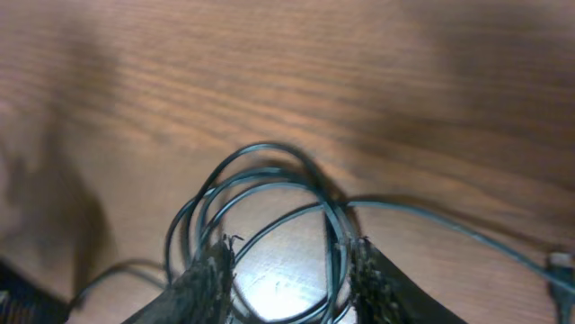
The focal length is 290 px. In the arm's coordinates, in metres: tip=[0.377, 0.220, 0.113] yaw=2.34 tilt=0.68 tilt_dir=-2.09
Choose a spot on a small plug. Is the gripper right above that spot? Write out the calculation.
Small plug: pixel (560, 262)
Where the gripper would land: (321, 245)
Error right in the picture ≈ 0.145 m
Error up in the picture ≈ -0.008 m
Picture right, in the arm's axes = (cos(yaw), sin(yaw)) = (cos(2.34), sin(2.34)) = (-0.696, 0.718)
Picture up, in the arm's axes = (-sin(yaw), cos(yaw)) = (-0.718, -0.696)
Move = error right × picture right + error up × picture up = 0.145 × (-0.696, 0.718) + (-0.008) × (-0.718, -0.696) = (-0.095, 0.110) m
Goal = tip + move = (0.377, 0.220) + (-0.095, 0.110) = (0.282, 0.330) m
Distance to move = √((-0.095)² + 0.110²) = 0.145 m
Lined up (within 0.02 m)? 0.145 ≥ 0.02, so no
